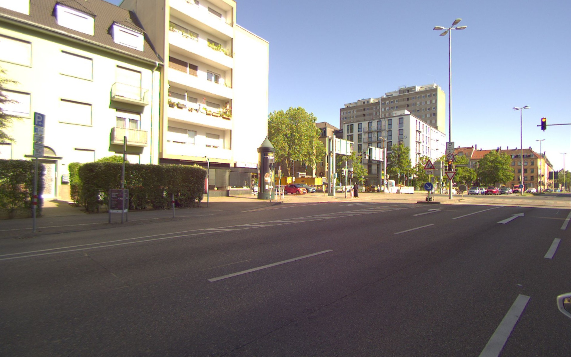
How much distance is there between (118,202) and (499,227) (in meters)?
13.4

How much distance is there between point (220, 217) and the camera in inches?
476

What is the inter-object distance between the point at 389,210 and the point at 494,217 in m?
4.11

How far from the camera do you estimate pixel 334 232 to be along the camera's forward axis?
811 centimetres

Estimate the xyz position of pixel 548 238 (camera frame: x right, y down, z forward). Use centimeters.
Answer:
(678, 145, 762)

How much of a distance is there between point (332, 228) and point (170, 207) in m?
10.7

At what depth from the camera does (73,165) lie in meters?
16.0

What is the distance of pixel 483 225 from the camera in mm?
9666

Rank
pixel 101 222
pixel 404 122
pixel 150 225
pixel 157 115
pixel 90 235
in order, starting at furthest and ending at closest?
pixel 404 122 > pixel 157 115 > pixel 101 222 > pixel 150 225 > pixel 90 235

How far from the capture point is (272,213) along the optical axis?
13335 millimetres

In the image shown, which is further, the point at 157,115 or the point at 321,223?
the point at 157,115

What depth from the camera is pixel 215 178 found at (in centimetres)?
2888

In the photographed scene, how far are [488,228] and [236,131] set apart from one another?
26.8 m

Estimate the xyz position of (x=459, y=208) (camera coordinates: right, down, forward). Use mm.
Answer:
(9092, 1397, 15501)

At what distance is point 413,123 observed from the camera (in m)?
75.3

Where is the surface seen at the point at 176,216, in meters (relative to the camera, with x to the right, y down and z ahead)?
(-4.85, 1.52, 12.83)

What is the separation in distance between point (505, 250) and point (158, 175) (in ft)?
49.9

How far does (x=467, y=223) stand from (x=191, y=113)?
2138 centimetres

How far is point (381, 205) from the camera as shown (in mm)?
17083

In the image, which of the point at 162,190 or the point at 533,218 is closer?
the point at 533,218

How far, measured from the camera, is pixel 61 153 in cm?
1870

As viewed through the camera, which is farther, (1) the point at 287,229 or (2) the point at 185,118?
(2) the point at 185,118

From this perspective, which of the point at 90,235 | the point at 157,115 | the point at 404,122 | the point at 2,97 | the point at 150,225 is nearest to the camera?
the point at 90,235
